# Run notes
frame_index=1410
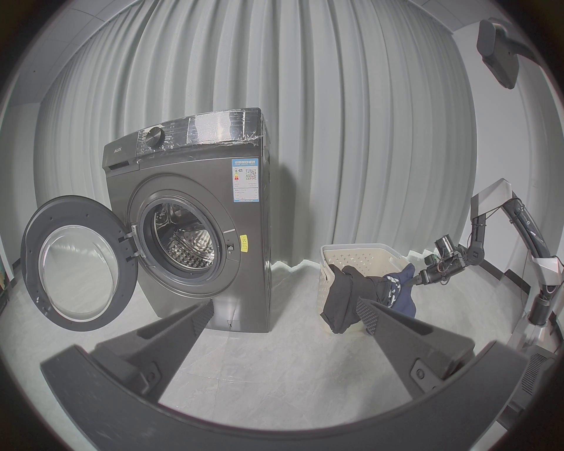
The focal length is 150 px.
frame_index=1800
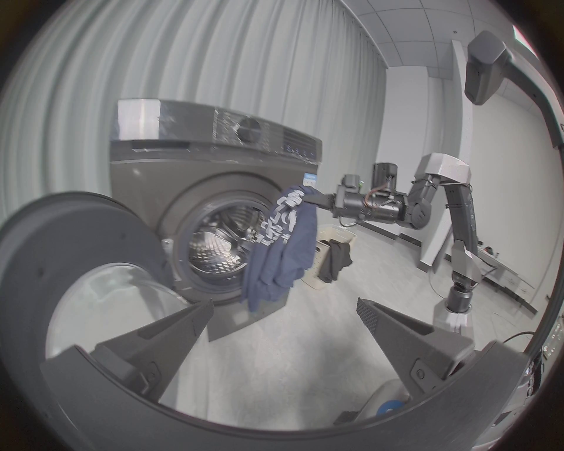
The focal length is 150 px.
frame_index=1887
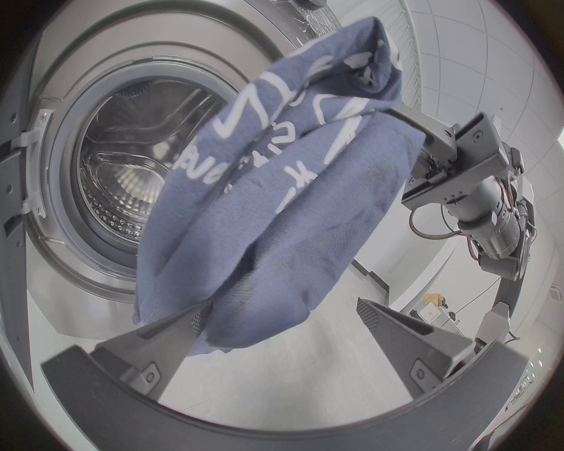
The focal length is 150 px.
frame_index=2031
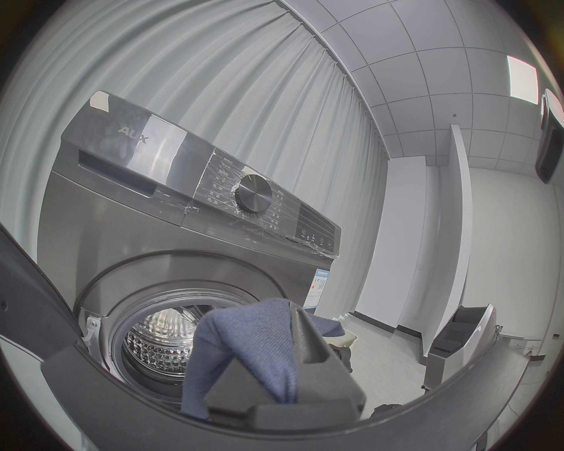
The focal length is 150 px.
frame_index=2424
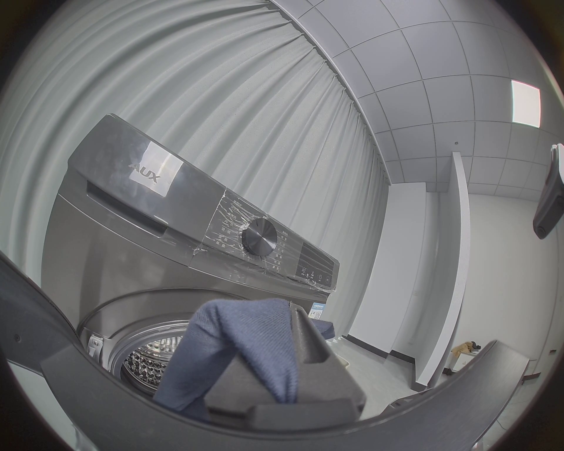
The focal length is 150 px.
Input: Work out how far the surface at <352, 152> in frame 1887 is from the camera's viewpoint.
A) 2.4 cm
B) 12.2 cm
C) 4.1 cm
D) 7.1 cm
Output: D) 7.1 cm
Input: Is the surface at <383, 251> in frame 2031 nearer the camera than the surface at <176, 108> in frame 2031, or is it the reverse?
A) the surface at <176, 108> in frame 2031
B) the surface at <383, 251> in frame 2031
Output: A) the surface at <176, 108> in frame 2031
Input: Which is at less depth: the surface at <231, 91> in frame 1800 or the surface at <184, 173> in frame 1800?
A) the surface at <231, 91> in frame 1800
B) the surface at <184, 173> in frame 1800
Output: B) the surface at <184, 173> in frame 1800
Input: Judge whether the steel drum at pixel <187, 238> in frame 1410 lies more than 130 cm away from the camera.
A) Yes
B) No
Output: B) No
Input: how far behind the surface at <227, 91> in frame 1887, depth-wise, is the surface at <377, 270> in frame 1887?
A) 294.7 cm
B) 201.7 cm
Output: B) 201.7 cm
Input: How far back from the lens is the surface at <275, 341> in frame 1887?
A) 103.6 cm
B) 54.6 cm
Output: B) 54.6 cm
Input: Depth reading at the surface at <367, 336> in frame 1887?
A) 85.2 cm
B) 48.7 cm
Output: A) 85.2 cm
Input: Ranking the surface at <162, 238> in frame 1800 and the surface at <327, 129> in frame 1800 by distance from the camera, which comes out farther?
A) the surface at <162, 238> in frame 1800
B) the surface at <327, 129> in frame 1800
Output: B) the surface at <327, 129> in frame 1800
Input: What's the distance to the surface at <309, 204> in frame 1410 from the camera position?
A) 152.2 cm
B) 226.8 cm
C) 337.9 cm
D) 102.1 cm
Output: D) 102.1 cm
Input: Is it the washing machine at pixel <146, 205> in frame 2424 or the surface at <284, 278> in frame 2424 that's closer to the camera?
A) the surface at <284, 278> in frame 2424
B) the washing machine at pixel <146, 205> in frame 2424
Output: B) the washing machine at pixel <146, 205> in frame 2424
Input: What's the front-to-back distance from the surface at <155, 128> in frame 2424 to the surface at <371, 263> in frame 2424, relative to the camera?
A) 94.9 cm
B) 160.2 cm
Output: B) 160.2 cm
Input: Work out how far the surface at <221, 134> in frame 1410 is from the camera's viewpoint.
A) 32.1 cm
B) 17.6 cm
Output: A) 32.1 cm
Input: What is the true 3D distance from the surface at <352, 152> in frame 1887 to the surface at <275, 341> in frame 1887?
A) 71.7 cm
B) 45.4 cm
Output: A) 71.7 cm
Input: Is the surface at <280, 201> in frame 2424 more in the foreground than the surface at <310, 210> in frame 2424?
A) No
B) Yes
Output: B) Yes
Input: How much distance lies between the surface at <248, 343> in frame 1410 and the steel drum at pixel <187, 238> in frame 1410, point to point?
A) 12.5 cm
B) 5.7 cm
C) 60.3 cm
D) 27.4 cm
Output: C) 60.3 cm
